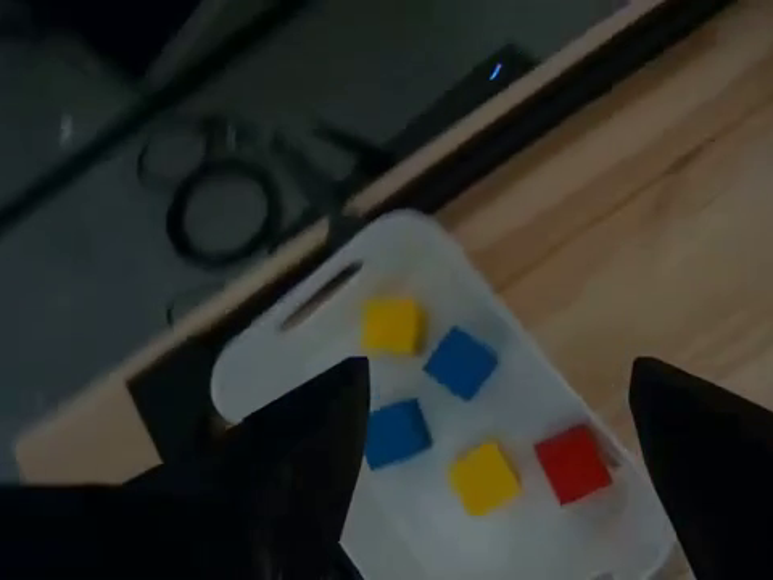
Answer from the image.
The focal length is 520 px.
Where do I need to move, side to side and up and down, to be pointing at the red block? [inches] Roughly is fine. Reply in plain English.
The offset is 2 in to the right and 5 in down.
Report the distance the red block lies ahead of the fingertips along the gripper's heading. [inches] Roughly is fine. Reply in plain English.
Estimated 5 in.
